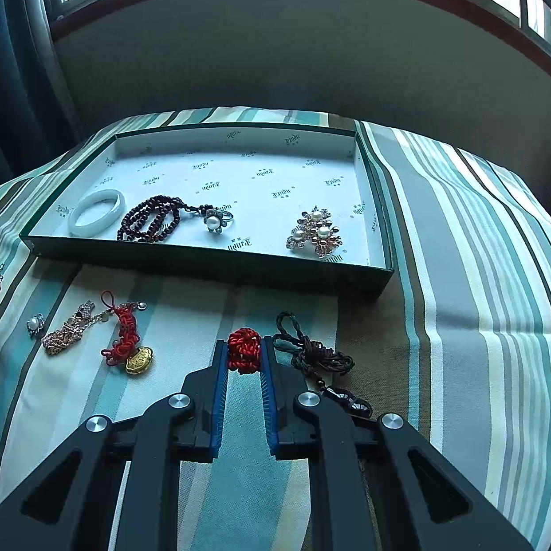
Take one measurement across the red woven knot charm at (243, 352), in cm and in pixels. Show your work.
True size ≈ 2.1 cm
Edge pixels: (243, 373), (244, 327)
Size in the image = √((244 − 243)² + (373 − 327)²) = 46 px
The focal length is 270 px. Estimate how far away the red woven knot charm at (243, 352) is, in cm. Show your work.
Depth = focal length × true size / size in the image = 270 × 2.1 / 46 = 12.3 cm
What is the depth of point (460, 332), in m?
0.150
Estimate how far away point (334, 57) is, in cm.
48.3
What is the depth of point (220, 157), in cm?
30.3
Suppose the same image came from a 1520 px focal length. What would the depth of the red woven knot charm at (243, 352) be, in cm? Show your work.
Depth = focal length × true size / size in the image = 1520 × 2.1 / 46 = 69.4 cm
